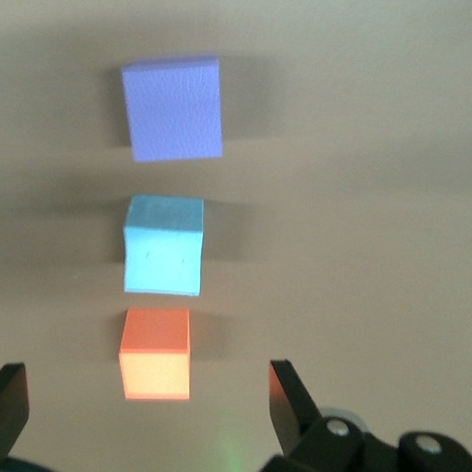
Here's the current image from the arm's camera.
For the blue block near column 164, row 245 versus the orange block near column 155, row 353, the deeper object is the orange block.
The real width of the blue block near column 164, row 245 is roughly 2.4 in.
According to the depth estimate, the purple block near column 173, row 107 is 10.4 in from the camera.
